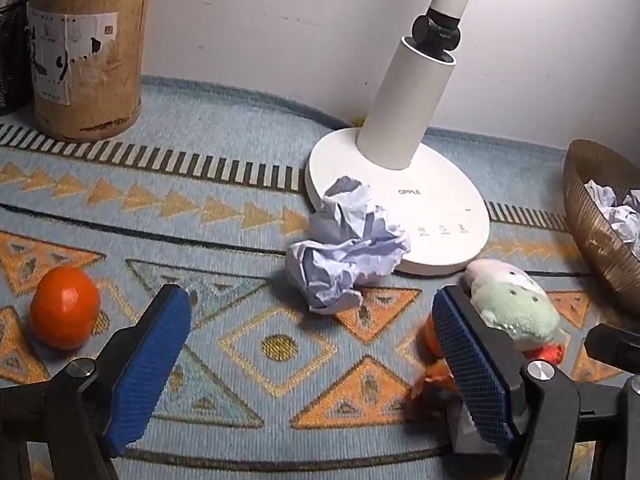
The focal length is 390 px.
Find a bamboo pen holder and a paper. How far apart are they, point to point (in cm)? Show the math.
Bamboo pen holder: pixel (85, 33), depth ~ 21.5 cm
Paper: pixel (352, 245), depth ~ 20.6 cm
Gap in the image plane ~ 21.8 cm
Depth gap = 21.5 - 20.6 = 0.9 cm
Distance = sqrt(gap in the image plane**2 + depth gap**2) = sqrt(21.8**2 + 0.9**2) = 21.8 cm
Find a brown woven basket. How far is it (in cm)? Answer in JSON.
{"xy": [581, 154], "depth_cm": 38.7}
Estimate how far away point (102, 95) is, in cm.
25.3
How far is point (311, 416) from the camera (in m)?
0.168
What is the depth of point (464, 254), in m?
0.262
